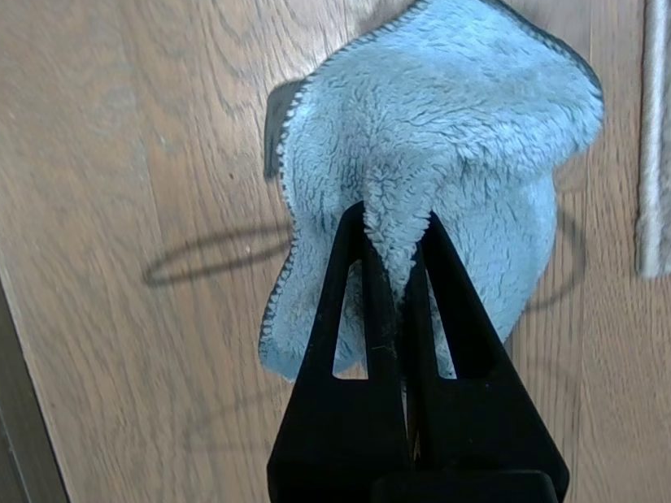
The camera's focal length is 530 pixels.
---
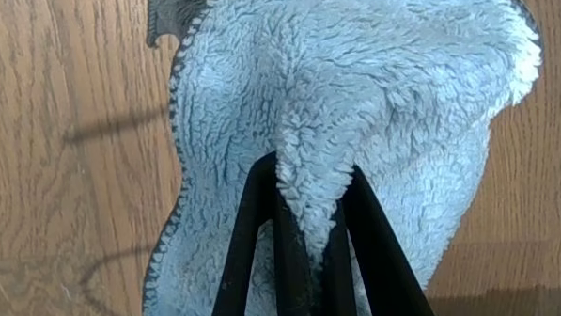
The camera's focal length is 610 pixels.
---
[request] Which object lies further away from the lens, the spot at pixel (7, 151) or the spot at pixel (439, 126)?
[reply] spot at pixel (7, 151)
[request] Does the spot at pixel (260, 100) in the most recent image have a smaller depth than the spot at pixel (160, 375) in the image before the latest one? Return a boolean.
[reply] True
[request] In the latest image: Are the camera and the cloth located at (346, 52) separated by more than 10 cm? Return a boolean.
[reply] True
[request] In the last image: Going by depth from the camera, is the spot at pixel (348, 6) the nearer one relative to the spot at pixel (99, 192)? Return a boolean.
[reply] True
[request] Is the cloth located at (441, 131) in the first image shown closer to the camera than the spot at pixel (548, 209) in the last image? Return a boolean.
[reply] True
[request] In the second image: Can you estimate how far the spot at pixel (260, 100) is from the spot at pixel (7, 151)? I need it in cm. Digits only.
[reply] 39.3
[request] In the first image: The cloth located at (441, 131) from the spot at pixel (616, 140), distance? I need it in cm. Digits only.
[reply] 21.6
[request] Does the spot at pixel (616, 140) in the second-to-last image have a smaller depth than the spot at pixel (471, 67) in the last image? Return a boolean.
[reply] False
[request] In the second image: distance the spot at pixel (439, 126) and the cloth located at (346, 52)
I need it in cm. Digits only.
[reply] 2.7
